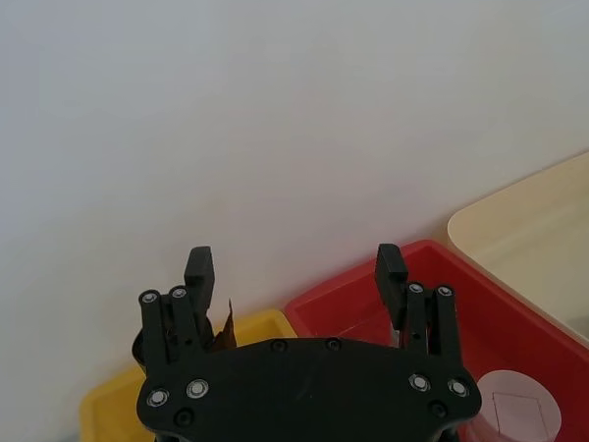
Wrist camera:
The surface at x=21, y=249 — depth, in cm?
I'd say 24.9 cm.
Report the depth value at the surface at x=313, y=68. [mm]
Somewhere near 301 mm.
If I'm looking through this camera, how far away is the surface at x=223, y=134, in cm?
Estimated at 28.7 cm.
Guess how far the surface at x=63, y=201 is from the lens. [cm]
About 24.9 cm.
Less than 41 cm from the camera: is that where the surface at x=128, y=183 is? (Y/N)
Y
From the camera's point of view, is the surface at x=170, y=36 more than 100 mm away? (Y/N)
Y
